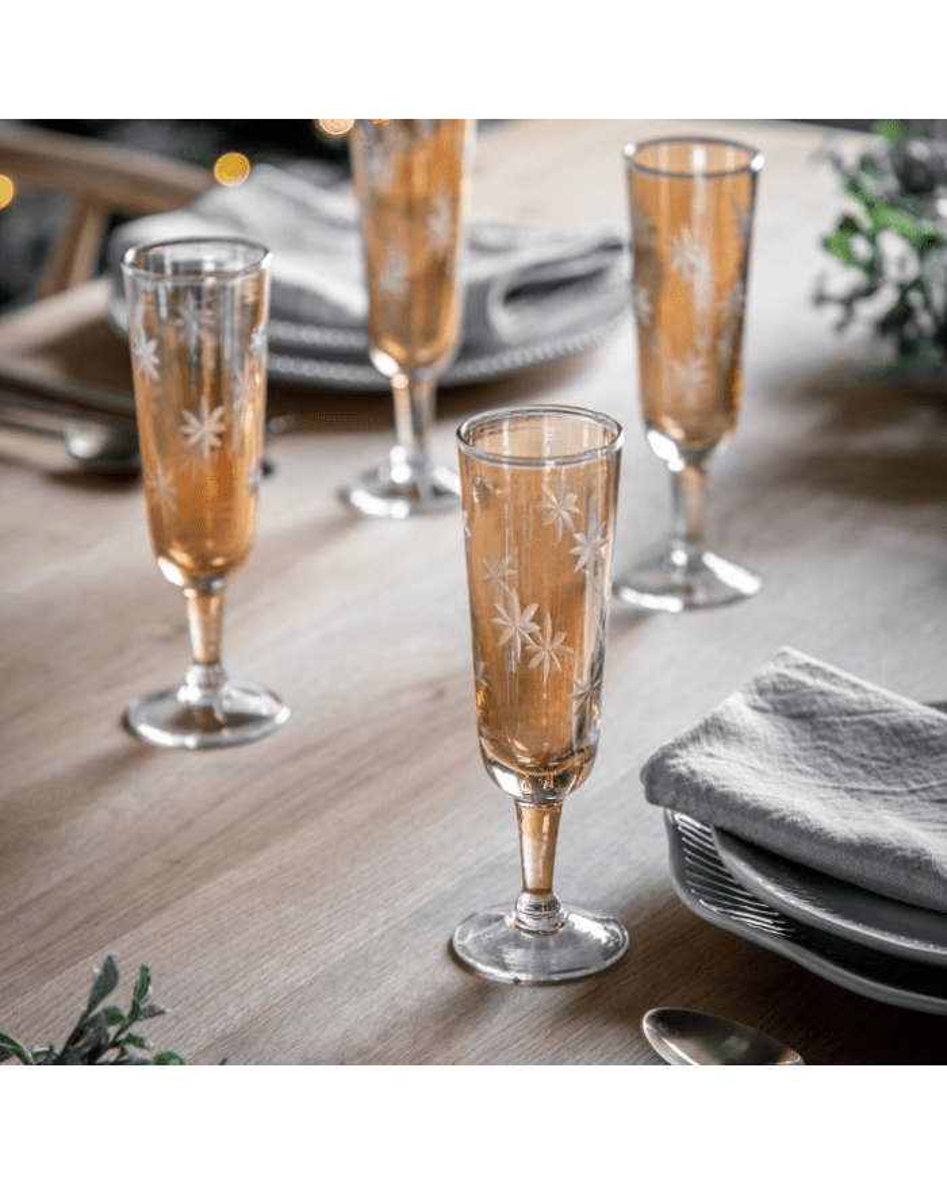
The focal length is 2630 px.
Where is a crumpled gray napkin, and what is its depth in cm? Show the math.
Location: (332, 261)
Edge pixels: (125, 225), (628, 298)
Size in pixels = sqrt((628 - 125)^2 + (298 - 225)^2) = 508 px
True size: about 27.7 cm
Distance = focal length * true size / size in pixels = 2630 * 27.7 / 508 = 143.4 cm
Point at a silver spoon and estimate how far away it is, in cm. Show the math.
Location: (712, 1040)
Edge pixels: (641, 1026), (801, 1057)
Size in pixels = sqrt((801 - 641)^2 + (1057 - 1026)^2) = 163 px
True size: about 5.1 cm
Distance = focal length * true size / size in pixels = 2630 * 5.1 / 163 = 82.3 cm
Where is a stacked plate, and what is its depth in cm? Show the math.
Location: (470, 367)
Edge pixels: (121, 334), (624, 318)
Size in pixels = sqrt((624 - 121)^2 + (334 - 318)^2) = 503 px
True size: about 26.1 cm
Distance = focal length * true size / size in pixels = 2630 * 26.1 / 503 = 136.5 cm
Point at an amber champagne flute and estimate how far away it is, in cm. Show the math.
Location: (537, 659)
Edge pixels: (537, 407), (537, 979)
Size in pixels = 979 - 407 = 572 px
True size: about 18.0 cm
Distance = focal length * true size / size in pixels = 2630 * 18.0 / 572 = 82.8 cm
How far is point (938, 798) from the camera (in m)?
0.880
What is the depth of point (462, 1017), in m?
0.838
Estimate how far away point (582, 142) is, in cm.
183.7
